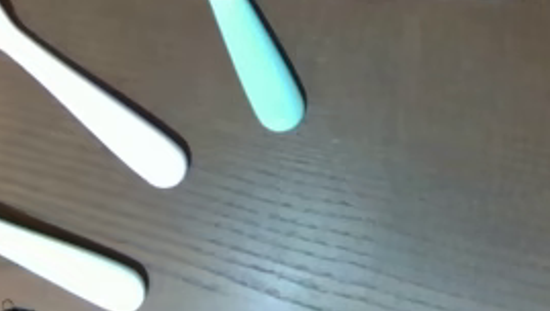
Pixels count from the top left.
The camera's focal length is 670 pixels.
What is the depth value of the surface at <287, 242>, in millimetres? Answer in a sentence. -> The surface at <287, 242> lies at roughly 312 millimetres from the camera.
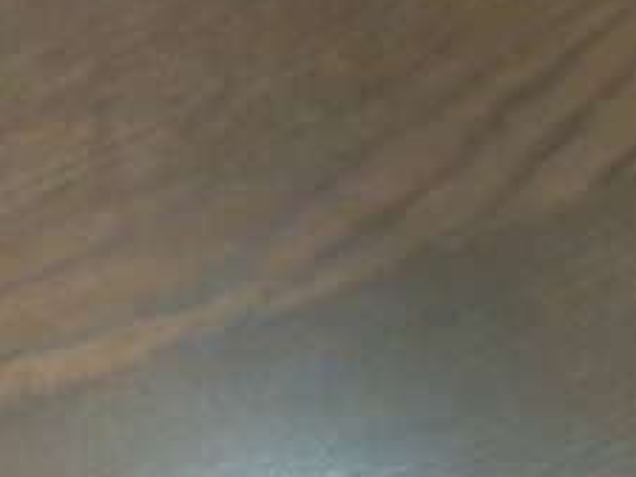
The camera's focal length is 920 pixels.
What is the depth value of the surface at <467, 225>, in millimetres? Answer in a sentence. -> The surface at <467, 225> lies at roughly 358 millimetres from the camera.
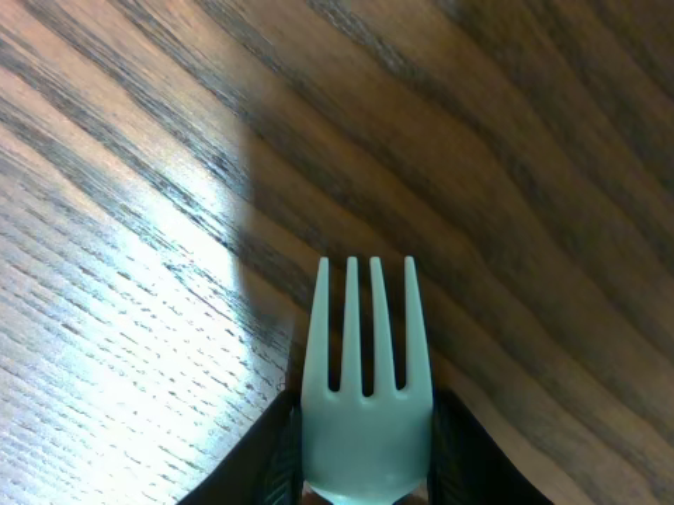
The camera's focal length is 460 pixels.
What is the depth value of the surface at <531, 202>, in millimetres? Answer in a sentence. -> The surface at <531, 202> lies at roughly 79 millimetres from the camera.
